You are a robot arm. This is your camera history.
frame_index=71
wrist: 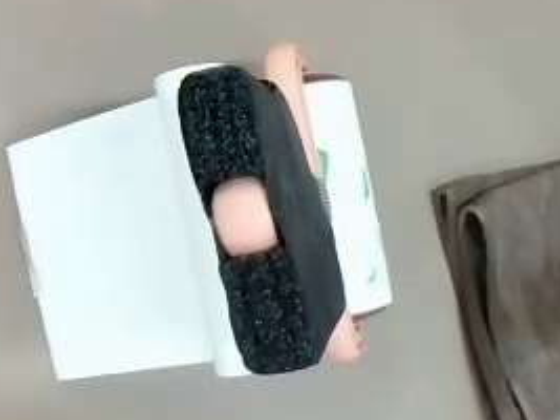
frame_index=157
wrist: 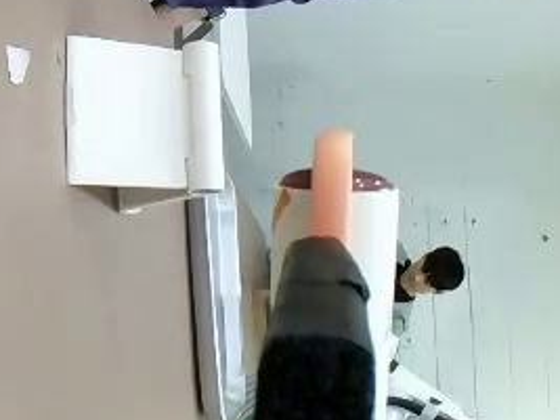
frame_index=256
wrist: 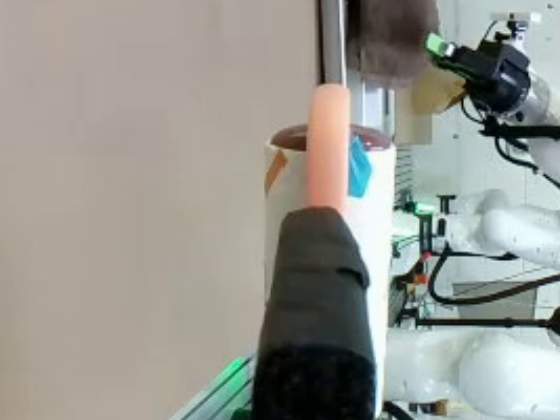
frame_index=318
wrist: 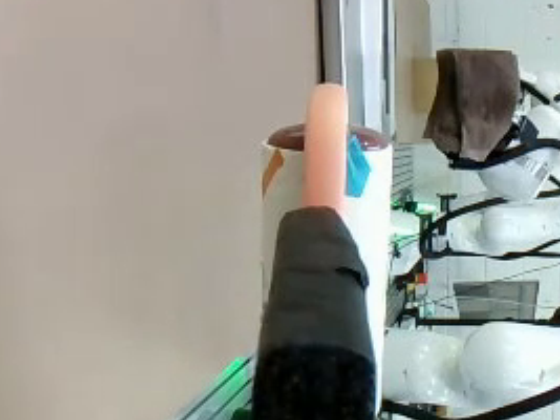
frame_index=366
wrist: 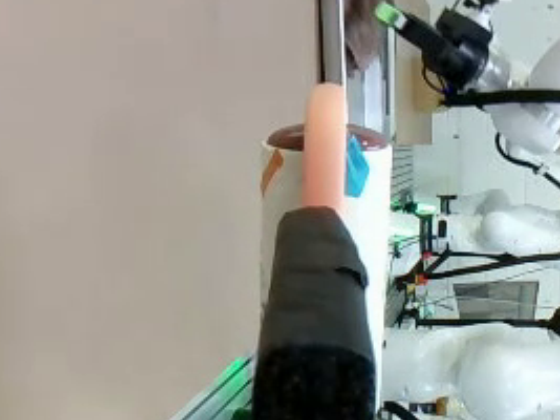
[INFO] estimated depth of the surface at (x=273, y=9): 683 mm
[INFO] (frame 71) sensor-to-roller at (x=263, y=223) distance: 193 mm
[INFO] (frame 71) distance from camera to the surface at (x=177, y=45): 358 mm
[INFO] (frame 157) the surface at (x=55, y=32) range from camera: 475 mm
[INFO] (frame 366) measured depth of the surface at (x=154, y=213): 453 mm
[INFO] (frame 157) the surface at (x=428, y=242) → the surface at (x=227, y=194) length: 3449 mm
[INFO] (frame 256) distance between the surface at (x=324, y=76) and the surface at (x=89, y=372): 578 mm
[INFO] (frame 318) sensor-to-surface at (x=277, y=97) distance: 699 mm
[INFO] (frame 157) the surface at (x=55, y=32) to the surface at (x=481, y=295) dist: 4227 mm
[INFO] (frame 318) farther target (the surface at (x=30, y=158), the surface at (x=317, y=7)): the surface at (x=317, y=7)
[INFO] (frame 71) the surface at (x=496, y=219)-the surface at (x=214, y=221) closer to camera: the surface at (x=214, y=221)
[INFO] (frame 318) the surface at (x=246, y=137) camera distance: 614 mm
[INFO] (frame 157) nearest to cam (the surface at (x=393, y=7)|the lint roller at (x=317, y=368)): the lint roller at (x=317, y=368)
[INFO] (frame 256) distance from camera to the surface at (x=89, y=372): 374 mm
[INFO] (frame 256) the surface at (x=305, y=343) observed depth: 106 mm
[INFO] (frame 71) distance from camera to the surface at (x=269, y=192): 193 mm
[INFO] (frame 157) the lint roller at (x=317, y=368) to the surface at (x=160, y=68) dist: 452 mm
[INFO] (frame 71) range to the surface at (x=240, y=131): 192 mm
